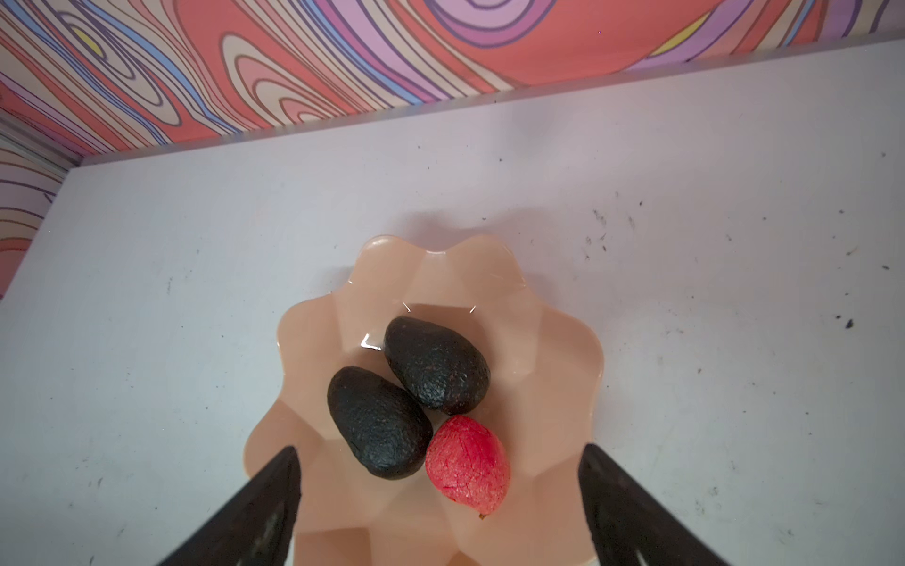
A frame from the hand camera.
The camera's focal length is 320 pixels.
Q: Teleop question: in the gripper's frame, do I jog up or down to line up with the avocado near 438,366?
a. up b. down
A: b
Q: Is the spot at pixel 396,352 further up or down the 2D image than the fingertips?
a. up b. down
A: a
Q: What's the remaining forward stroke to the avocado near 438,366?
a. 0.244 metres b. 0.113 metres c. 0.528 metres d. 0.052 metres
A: b
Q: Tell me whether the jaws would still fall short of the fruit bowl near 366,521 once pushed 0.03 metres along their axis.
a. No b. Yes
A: b
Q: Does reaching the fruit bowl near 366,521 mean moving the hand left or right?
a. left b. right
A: a
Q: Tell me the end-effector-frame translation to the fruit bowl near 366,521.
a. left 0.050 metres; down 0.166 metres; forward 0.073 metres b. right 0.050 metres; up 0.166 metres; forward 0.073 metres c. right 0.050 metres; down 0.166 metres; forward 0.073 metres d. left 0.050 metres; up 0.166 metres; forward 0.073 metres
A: a
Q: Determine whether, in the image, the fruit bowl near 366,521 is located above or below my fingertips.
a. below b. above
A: a
